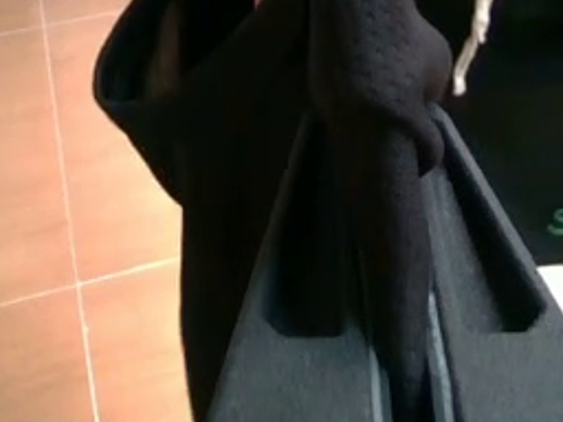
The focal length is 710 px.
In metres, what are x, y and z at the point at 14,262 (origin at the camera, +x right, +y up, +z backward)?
(-0.516, -0.097, -1.398)

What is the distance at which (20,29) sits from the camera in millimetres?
1811

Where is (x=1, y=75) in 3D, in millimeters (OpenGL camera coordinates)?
(-678, 327, -1709)

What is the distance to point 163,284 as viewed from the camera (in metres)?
1.375

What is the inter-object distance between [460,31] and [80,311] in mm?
995

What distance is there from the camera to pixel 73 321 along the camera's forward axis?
4.354ft

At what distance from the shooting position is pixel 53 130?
1605 millimetres

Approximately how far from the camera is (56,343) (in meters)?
1.301

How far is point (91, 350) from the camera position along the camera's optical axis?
1.296 m

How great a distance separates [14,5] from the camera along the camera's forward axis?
1.873 m

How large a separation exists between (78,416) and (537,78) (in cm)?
97.3

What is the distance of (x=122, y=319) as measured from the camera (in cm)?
133.1

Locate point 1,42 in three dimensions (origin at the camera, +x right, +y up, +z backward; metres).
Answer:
(-0.710, 0.426, -1.781)

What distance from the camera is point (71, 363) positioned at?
1.282 metres
